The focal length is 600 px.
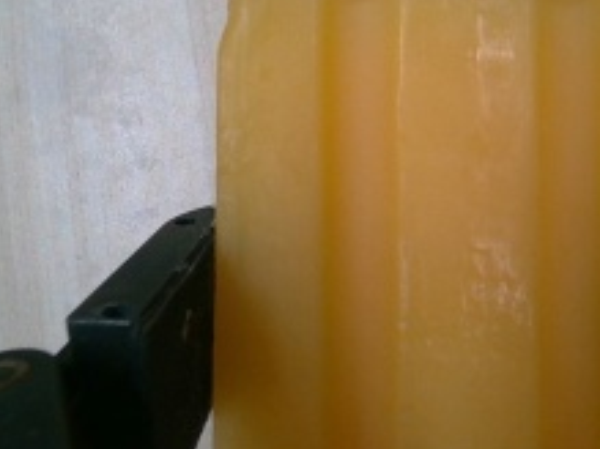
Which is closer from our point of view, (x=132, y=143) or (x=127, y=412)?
(x=127, y=412)

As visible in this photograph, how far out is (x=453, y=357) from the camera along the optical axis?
74mm

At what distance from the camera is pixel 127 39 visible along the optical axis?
6.99 inches

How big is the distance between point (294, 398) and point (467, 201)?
3.5cm

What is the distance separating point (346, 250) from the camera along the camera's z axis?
7.8cm

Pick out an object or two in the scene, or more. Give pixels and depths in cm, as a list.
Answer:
- ribbed yellow toy (458, 206): 7.1 cm

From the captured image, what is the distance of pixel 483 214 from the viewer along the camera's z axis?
7.0 cm

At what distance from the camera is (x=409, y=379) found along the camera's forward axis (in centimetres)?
7.5

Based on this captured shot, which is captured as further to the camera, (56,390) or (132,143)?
(132,143)

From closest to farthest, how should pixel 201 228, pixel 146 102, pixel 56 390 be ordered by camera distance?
pixel 56 390 → pixel 201 228 → pixel 146 102

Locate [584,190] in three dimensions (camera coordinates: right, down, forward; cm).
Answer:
(3.6, -0.4, 7.0)

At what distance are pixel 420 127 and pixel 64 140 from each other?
0.453 feet

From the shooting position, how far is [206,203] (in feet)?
0.573

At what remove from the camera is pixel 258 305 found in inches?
3.20

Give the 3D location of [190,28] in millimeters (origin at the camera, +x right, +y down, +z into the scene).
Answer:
(-31, -56, 175)

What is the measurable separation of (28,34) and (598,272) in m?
0.170

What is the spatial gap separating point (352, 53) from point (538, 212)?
0.031 meters

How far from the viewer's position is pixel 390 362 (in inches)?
2.98
